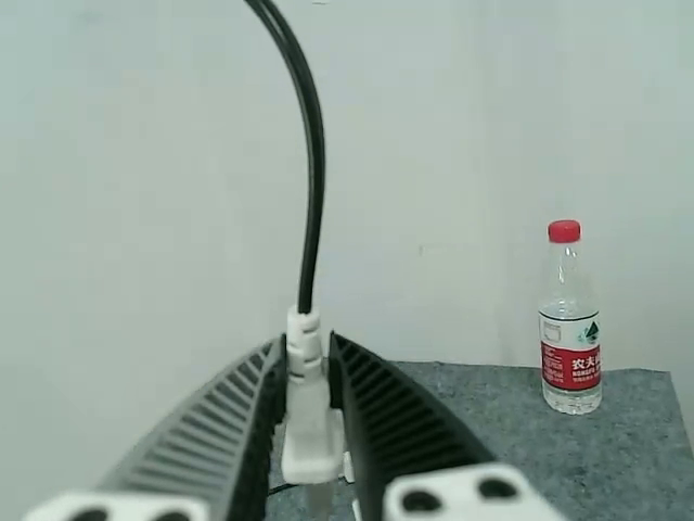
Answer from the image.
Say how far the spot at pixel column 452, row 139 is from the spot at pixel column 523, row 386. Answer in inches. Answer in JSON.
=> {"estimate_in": 13.3}
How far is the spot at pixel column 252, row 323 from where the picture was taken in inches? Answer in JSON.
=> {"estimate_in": 33.3}
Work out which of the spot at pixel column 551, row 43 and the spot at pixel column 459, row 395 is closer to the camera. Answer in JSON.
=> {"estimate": "spot at pixel column 551, row 43"}
